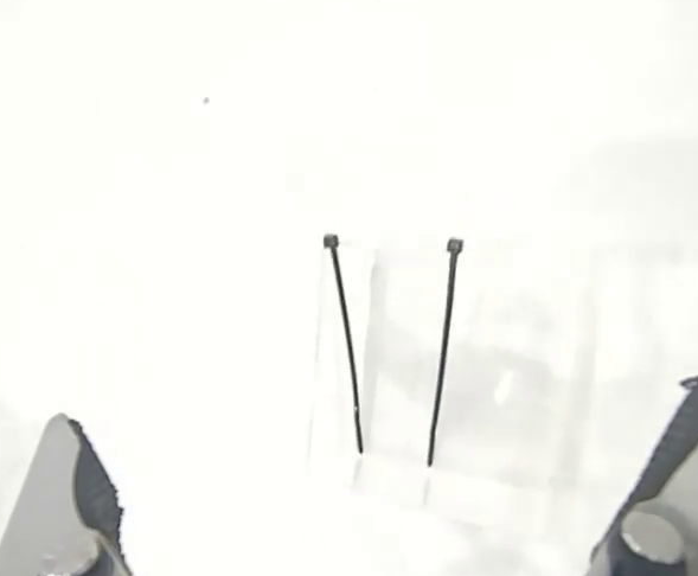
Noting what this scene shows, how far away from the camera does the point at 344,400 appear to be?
23.7 centimetres

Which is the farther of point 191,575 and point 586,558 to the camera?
point 191,575

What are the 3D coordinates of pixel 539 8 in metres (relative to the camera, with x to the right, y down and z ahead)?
(0.071, -0.097, 0.213)

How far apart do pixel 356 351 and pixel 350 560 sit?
0.10 metres

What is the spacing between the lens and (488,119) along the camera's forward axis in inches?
8.62

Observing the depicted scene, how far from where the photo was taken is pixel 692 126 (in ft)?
0.62

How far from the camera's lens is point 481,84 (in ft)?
0.72

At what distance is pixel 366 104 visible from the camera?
0.24 meters

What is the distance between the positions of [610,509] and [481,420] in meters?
0.06

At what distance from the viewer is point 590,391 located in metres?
0.20

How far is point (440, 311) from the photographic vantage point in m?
0.22

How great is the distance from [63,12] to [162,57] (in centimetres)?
7.2

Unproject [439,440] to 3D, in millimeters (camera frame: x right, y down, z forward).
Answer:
(40, 65, 217)

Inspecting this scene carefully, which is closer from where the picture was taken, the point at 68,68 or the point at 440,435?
the point at 440,435

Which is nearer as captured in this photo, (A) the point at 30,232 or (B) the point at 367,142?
(B) the point at 367,142

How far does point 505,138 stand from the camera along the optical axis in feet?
0.71
